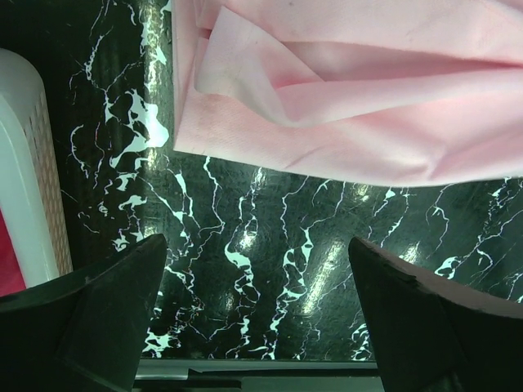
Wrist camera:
Q: Approach-axis distance from fingertips to the pink cloth at x=398, y=93, please.
1: 5 cm
2: 17 cm
3: 30 cm
4: 9 cm
A: 4
Q: left or right for the pink cloth at x=398, y=93
1: right
2: left
A: 1
